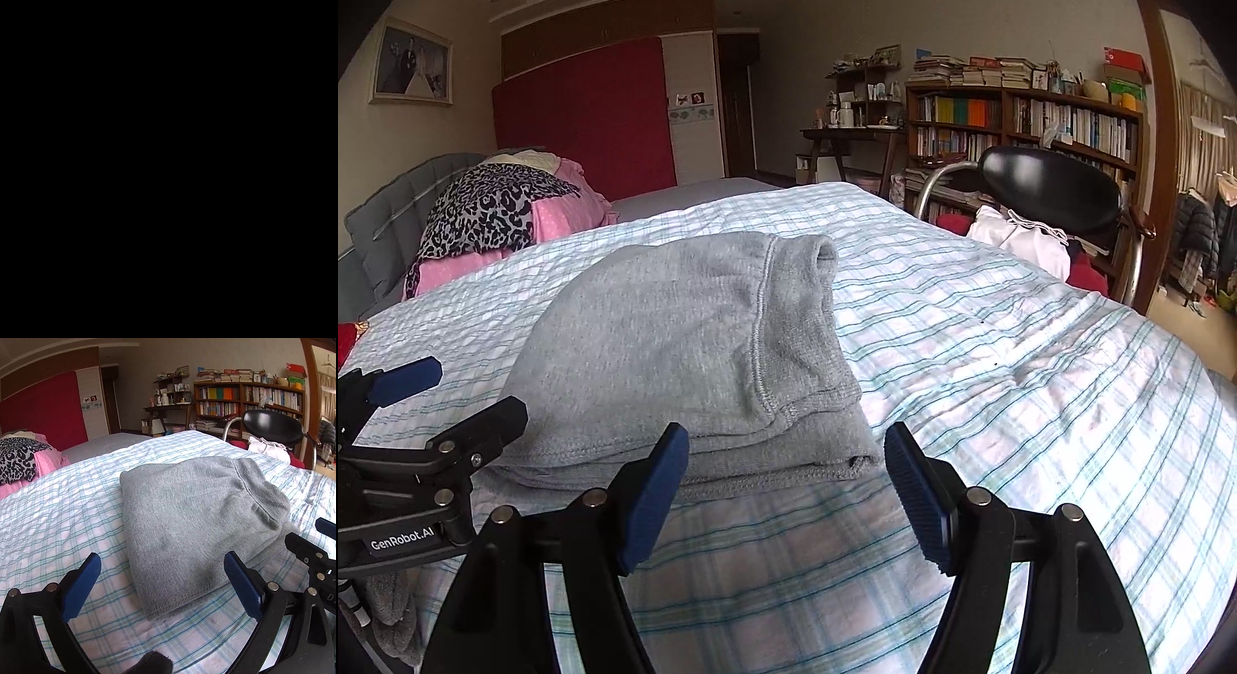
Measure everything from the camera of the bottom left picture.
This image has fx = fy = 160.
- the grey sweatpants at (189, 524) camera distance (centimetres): 18.3
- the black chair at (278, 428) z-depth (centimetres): 75.8
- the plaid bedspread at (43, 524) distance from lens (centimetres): 27.9
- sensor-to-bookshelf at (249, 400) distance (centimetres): 146.0
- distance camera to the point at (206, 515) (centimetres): 19.7
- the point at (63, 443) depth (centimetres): 248.4
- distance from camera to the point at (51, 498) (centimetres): 36.2
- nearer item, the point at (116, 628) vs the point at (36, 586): point at (116, 628)
